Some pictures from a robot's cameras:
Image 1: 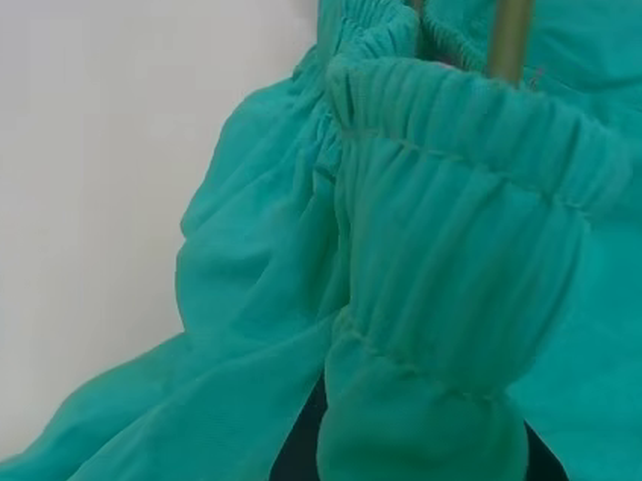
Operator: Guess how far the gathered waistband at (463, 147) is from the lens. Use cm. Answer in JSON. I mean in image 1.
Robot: {"estimate_cm": 5.8}
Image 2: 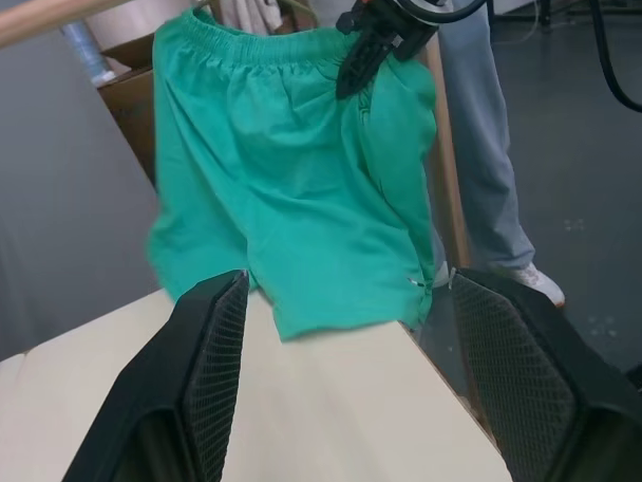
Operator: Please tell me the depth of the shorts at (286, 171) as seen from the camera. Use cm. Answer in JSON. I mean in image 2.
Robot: {"estimate_cm": 44.9}
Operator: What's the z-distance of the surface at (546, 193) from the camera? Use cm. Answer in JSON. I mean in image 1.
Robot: {"estimate_cm": 5.6}
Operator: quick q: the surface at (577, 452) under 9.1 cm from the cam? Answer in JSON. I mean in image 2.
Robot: {"estimate": true}
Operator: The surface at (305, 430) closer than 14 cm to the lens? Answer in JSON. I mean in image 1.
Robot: {"estimate": true}
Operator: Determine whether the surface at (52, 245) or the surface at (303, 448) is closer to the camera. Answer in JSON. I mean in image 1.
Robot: {"estimate": "surface at (303, 448)"}
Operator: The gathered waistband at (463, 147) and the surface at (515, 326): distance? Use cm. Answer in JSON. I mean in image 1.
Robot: {"estimate_cm": 1.8}
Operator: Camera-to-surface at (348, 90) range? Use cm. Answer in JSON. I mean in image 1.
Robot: {"estimate_cm": 7.1}
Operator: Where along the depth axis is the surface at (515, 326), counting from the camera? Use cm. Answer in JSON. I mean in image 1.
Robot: {"estimate_cm": 5.7}
